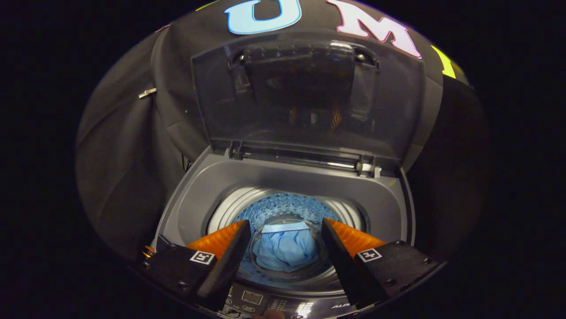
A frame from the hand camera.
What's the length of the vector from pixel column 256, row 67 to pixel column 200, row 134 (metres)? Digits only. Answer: 0.720
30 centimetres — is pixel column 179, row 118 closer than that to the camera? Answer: No
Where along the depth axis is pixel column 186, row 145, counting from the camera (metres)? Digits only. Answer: 0.744
